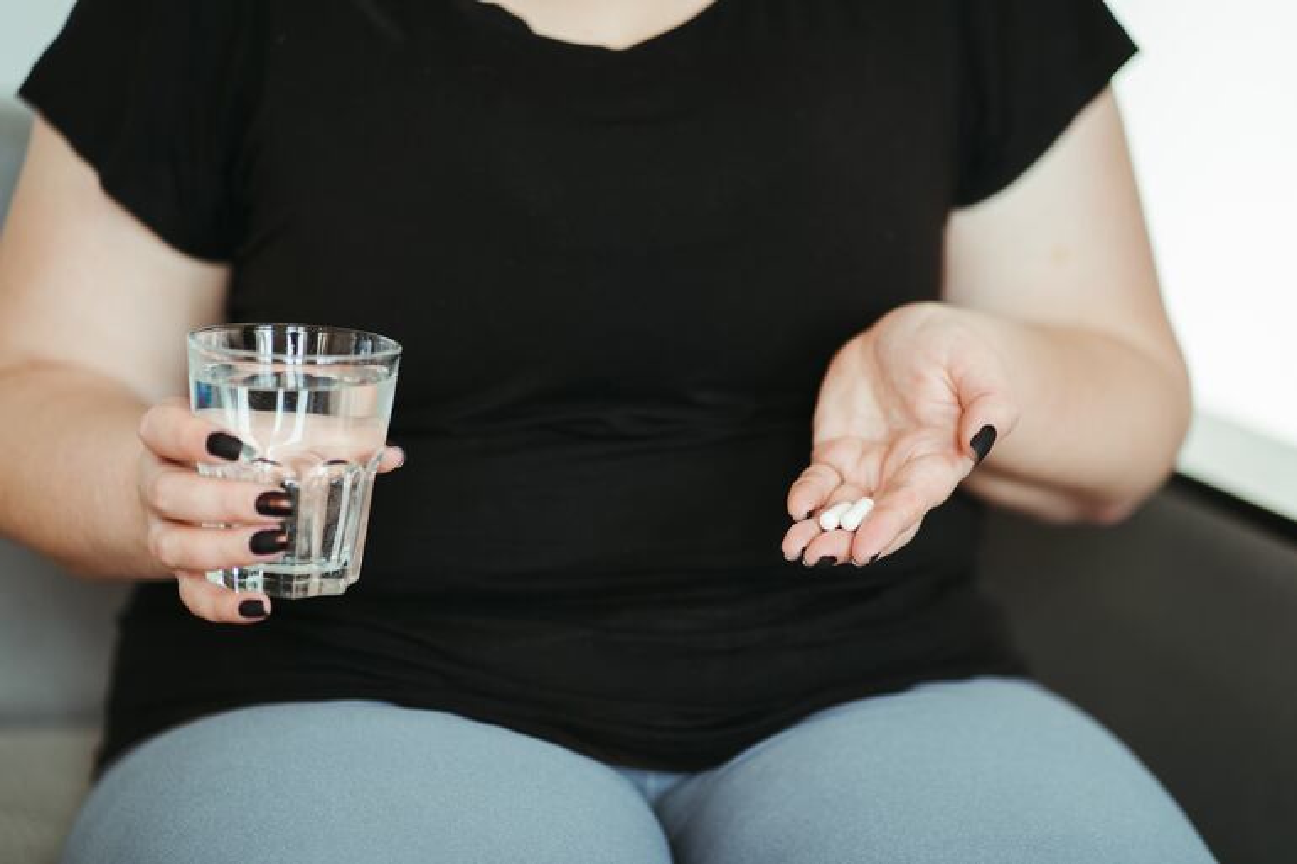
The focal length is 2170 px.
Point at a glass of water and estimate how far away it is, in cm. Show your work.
Pixel: (300, 438)
Edges: (280, 324), (324, 593)
Span in pixels = sqrt((324 - 280)**2 + (593 - 324)**2) = 273 px
Physical span ~ 10.5 cm
Depth = focal length * physical span / span in pixels = 2170 * 10.5 / 273 = 83.5 cm
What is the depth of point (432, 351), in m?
1.005
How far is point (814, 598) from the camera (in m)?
1.024
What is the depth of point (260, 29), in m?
1.018
